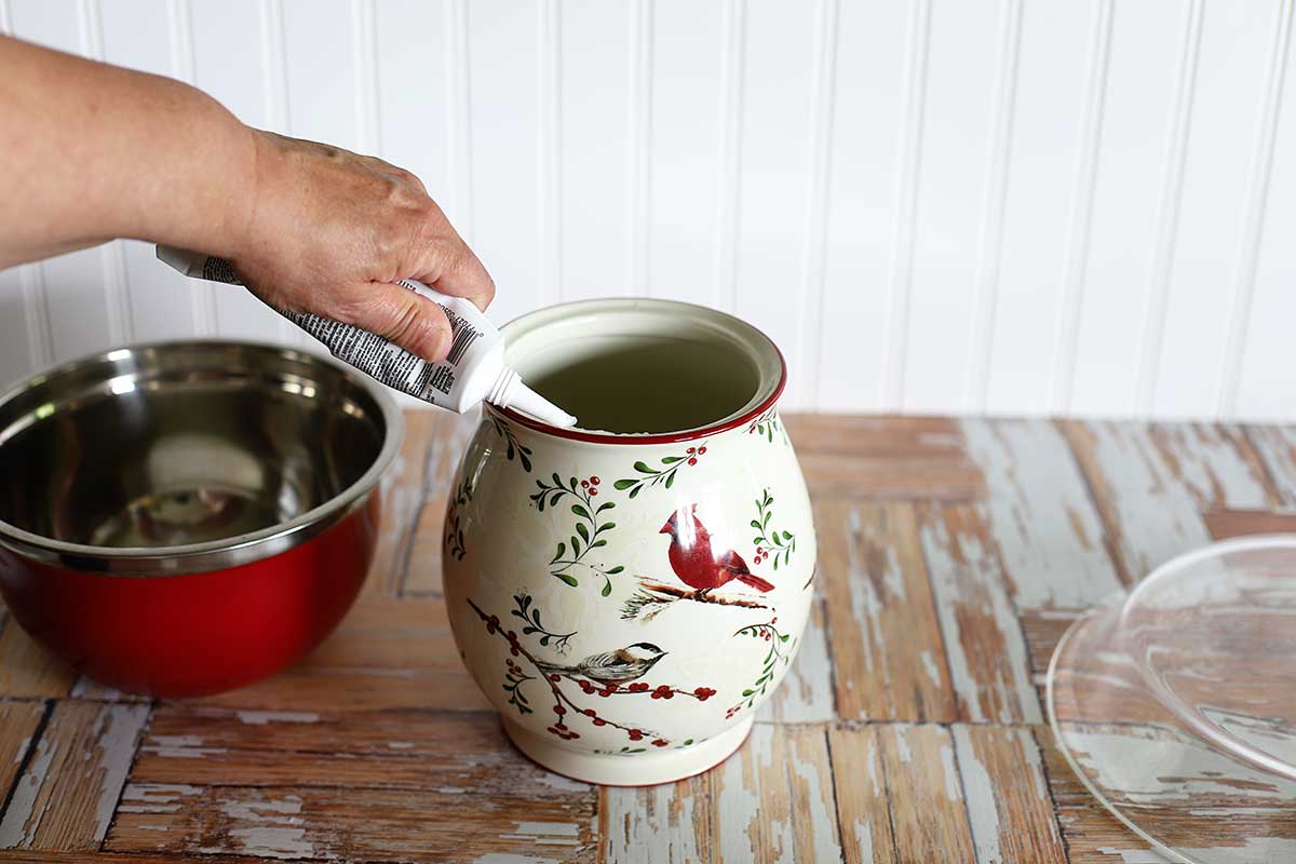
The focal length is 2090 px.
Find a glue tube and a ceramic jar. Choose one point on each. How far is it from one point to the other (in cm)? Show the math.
Glue tube: at (397, 363), depth: about 79.9 cm
Ceramic jar: at (634, 540), depth: about 80.1 cm
Offset across the image: about 11.3 cm
Depth offset = 80.1 - 79.9 = 0.2 cm
Total distance = sqrt(offset across the image^2 + depth offset^2) = sqrt(11.3^2 + 0.2^2) = 11.3 cm
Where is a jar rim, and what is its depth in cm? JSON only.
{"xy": [666, 306], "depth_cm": 88.4}
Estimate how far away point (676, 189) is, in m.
1.11
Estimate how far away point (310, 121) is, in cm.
109.5
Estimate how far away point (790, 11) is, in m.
1.06
